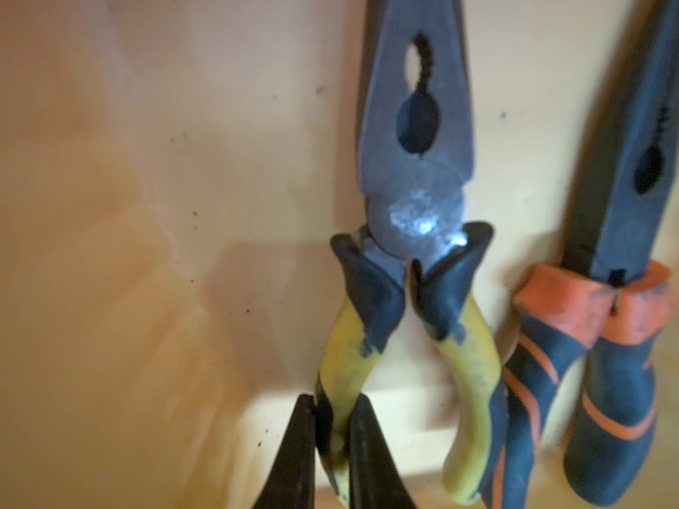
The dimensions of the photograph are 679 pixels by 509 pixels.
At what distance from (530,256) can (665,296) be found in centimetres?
3.2

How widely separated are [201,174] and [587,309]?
10.9cm

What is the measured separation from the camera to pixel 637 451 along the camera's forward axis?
0.329 ft

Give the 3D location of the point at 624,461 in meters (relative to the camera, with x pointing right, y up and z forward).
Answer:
(0.098, -0.067, 0.103)

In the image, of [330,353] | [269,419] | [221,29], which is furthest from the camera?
[269,419]

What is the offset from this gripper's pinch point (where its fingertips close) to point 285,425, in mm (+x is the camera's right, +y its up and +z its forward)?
(-17, -13, 15)

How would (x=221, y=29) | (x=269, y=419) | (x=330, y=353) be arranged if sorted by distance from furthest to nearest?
(x=269, y=419), (x=330, y=353), (x=221, y=29)

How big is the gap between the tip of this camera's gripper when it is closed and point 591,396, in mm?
91

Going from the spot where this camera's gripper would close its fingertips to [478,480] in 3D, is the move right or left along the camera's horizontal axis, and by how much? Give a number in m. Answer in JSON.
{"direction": "right", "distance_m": 0.048}

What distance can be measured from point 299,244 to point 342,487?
73 millimetres

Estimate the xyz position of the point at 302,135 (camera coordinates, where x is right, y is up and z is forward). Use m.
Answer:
(-0.009, 0.028, 0.070)

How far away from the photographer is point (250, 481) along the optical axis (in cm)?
10.0

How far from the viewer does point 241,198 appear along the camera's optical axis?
0.075 metres

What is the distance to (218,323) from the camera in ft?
0.296

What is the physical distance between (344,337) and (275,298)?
2.6 centimetres

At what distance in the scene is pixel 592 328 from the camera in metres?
0.083

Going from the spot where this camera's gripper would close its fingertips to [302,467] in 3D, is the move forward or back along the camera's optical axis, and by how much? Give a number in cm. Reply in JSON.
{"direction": "back", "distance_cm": 3.1}

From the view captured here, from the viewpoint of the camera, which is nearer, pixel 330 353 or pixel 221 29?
pixel 221 29

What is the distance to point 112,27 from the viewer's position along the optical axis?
0.058 m

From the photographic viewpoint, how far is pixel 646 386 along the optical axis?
0.092m

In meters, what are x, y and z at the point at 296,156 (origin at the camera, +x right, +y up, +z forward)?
(-0.011, 0.023, 0.072)

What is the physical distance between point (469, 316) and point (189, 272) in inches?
3.04

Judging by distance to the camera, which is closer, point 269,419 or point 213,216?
point 213,216

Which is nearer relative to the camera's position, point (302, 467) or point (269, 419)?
point (302, 467)

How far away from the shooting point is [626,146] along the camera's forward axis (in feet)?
0.227

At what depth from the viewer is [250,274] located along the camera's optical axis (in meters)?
0.085
